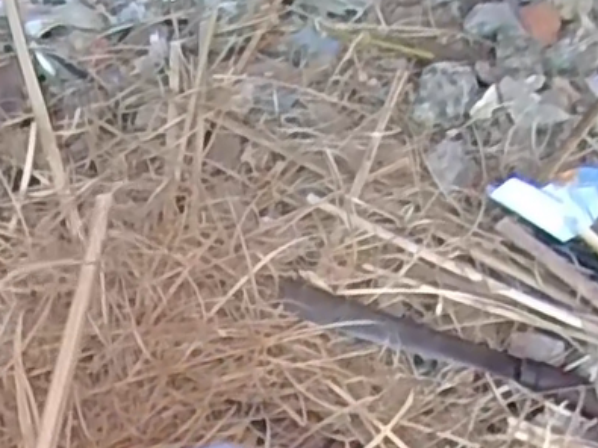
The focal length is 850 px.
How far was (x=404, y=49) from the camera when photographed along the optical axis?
4.456 ft

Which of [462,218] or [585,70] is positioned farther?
[585,70]

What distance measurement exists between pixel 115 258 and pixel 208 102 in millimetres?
326

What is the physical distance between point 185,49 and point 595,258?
2.121ft

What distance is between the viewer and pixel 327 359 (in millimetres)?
924

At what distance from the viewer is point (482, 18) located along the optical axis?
4.549 feet

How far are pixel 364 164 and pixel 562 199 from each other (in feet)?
0.806

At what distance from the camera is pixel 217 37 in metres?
1.274

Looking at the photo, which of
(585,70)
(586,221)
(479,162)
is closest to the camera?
(586,221)

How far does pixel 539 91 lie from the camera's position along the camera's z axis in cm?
123.7

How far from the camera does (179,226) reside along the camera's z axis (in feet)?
3.211

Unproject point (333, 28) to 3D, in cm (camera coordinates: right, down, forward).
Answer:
(5.4, -30.8, 134.6)

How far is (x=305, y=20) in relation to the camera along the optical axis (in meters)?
1.342

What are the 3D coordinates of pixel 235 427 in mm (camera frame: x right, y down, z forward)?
(-63, 202, 833)

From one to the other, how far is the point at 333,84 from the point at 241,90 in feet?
0.478

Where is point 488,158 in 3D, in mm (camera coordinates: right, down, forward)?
(258, -90, 1172)

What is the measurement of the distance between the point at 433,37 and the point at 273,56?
282mm

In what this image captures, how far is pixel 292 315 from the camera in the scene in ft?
3.093

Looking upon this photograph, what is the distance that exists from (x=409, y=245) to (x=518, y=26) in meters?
0.535

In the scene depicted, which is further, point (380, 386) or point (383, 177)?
point (383, 177)

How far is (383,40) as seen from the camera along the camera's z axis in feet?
4.481

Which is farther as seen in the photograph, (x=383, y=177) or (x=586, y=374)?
(x=383, y=177)

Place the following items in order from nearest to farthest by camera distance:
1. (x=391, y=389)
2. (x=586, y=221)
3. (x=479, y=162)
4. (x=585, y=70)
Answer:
(x=391, y=389), (x=586, y=221), (x=479, y=162), (x=585, y=70)
